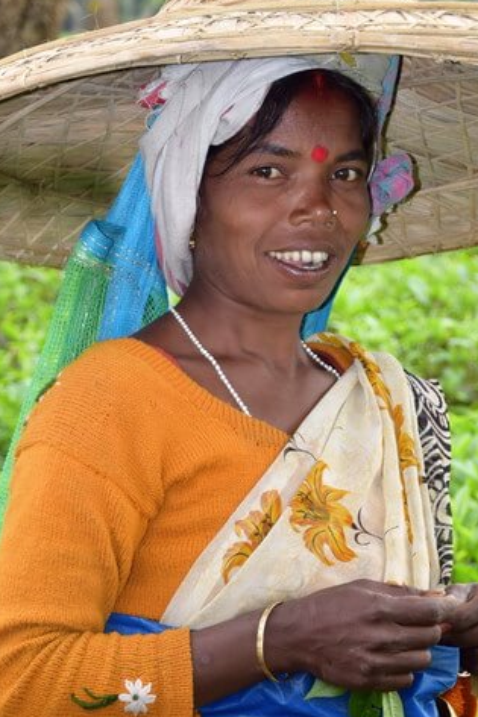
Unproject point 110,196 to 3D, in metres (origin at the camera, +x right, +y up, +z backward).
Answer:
(-0.21, 0.26, -2.27)

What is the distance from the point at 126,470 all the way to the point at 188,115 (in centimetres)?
47

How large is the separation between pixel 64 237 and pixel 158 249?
1.58 ft

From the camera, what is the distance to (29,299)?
624 cm

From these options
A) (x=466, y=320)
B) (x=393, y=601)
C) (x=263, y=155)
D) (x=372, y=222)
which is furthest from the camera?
(x=466, y=320)

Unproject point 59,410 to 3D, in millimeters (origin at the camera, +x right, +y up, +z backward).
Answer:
(-199, -58, -1574)

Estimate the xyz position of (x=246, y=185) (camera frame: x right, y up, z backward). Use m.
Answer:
(0.01, 0.21, -1.72)

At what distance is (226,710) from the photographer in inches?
60.5

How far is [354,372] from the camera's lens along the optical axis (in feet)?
5.86

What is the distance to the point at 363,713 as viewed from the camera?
1518 millimetres

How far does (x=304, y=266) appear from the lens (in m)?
1.72

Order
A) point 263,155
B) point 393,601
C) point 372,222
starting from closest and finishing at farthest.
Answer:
point 393,601, point 263,155, point 372,222

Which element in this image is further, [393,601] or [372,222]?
[372,222]

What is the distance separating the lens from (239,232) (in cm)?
173

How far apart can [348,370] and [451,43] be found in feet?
1.56

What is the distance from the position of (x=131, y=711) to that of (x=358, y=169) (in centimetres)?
74

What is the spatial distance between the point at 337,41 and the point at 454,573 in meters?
1.47

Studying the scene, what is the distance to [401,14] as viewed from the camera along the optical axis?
1547 mm

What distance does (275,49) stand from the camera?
149 centimetres

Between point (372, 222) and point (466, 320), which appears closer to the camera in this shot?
point (372, 222)

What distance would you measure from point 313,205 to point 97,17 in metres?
0.63

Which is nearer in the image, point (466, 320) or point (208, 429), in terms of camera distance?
point (208, 429)

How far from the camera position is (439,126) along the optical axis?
216 centimetres
